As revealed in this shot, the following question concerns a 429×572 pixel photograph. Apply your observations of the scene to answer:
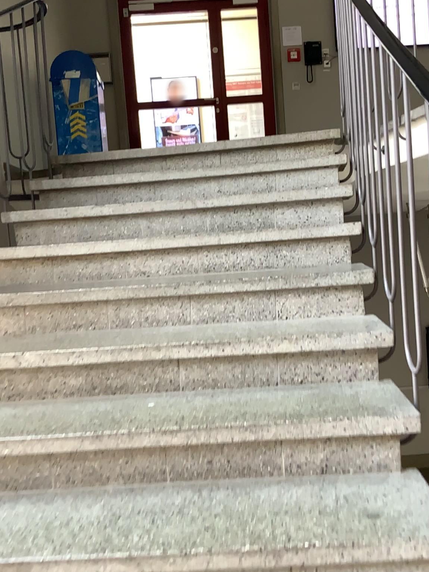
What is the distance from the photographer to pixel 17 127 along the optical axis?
317cm

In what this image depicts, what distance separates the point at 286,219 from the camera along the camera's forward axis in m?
2.54

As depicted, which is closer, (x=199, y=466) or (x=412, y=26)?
(x=199, y=466)

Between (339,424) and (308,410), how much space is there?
97mm

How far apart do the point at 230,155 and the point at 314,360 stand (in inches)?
64.3

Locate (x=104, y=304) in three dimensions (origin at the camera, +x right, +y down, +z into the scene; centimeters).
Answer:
(-41, 7, 221)

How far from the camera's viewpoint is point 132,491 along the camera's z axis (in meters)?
1.50

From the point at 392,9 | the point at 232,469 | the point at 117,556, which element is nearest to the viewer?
the point at 117,556

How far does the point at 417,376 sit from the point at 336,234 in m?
0.94

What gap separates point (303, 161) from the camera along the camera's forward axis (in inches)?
120

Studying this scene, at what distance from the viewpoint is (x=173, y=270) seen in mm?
2278

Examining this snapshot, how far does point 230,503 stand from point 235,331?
566 millimetres

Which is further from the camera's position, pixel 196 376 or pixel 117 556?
pixel 196 376

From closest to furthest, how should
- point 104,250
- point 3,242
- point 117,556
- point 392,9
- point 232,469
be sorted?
point 117,556, point 232,469, point 104,250, point 392,9, point 3,242

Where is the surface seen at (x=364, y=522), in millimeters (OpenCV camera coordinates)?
(324, 511, 1281)

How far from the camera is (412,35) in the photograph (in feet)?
8.52

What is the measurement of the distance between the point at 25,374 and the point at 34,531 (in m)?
0.65

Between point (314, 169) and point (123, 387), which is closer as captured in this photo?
point (123, 387)

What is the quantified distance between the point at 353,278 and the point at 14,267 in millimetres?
1404

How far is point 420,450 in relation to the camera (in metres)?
1.58

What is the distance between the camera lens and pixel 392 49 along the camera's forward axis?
1116 mm

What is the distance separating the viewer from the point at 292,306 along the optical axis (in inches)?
80.3

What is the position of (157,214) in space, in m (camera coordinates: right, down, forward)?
(-0.25, -0.32, 2.66)
